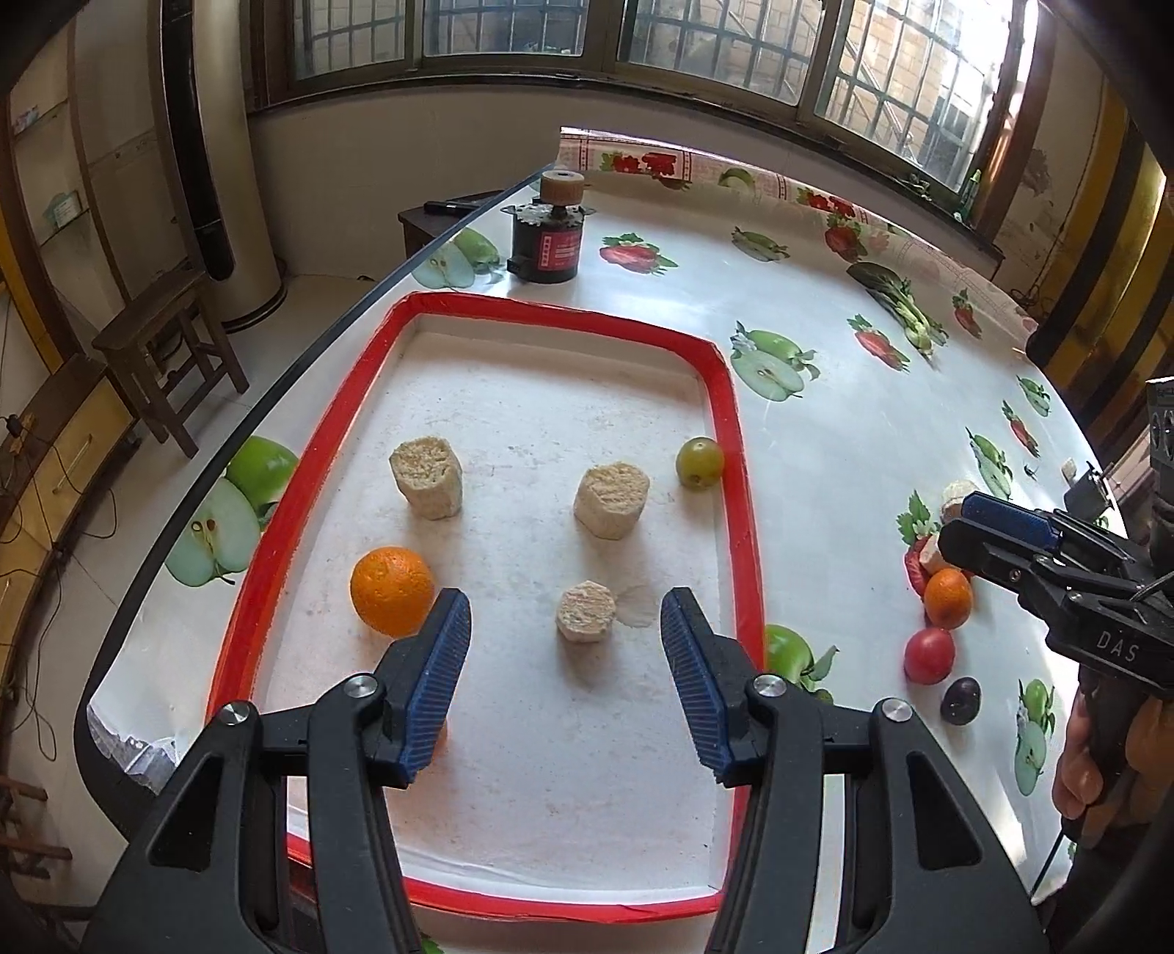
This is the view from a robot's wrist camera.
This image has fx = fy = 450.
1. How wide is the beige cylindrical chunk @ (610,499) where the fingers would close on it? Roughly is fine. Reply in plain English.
It measures about 29 mm.
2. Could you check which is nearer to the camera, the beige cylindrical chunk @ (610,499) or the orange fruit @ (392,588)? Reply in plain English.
I'd say the orange fruit.
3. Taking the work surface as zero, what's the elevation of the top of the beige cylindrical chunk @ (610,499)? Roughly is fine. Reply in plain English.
It reaches 35 mm.
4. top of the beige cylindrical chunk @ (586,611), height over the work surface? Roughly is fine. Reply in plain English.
Its top is 23 mm up.
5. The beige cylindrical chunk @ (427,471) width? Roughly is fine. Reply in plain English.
28 mm
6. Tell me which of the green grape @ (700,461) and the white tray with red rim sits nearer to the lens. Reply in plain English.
The closer one is the white tray with red rim.
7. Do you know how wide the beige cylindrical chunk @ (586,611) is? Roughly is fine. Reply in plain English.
Approximately 22 mm.
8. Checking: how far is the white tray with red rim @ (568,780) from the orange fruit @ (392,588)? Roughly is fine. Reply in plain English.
roughly 101 mm
